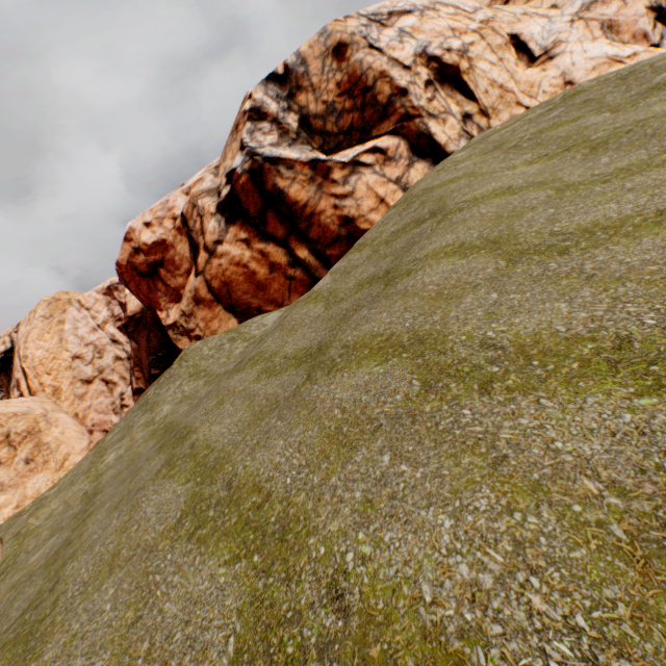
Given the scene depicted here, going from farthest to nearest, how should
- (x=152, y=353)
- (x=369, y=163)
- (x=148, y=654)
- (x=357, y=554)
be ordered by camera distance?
(x=152, y=353)
(x=369, y=163)
(x=148, y=654)
(x=357, y=554)

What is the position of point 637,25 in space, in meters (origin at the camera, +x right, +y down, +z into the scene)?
(21.52, -21.74, 23.55)

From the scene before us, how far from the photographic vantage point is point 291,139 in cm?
2050

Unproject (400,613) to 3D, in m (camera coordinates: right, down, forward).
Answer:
(0.44, 1.85, 2.19)

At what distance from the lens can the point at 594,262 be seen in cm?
454

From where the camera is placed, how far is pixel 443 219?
980 centimetres

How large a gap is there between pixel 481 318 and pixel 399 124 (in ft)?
57.5

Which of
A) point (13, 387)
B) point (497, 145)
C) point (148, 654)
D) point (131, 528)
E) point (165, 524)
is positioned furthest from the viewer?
point (13, 387)

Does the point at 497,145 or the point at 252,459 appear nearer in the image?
the point at 252,459

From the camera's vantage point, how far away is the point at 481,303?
16.7 feet

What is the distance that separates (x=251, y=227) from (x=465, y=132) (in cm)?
1357

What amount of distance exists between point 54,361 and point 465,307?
2624 inches

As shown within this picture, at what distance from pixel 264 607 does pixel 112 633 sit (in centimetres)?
233

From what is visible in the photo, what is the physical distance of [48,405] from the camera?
27094 millimetres

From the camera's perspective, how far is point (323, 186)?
61.1 ft

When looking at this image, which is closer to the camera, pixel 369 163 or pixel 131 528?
pixel 131 528

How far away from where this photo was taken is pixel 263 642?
2584mm

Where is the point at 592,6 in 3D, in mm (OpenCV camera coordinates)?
(19346, -24308, 24812)

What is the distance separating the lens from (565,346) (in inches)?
139

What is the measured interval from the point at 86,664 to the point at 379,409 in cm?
418

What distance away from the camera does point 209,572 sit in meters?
3.65

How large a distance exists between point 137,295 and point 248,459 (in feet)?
90.8

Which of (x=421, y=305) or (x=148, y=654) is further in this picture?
(x=421, y=305)
